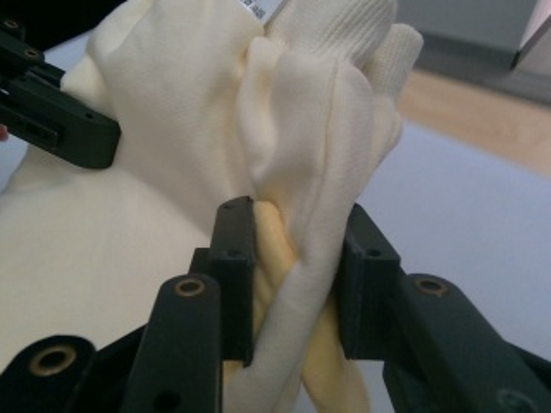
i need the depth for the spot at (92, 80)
136 mm.
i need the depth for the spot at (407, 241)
210 mm.
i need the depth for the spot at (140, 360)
50 mm.
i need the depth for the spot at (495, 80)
1336 mm.
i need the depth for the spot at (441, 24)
1455 mm.
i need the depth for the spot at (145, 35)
117 mm.
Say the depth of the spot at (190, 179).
122 mm.
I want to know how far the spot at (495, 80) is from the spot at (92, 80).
1508 mm.
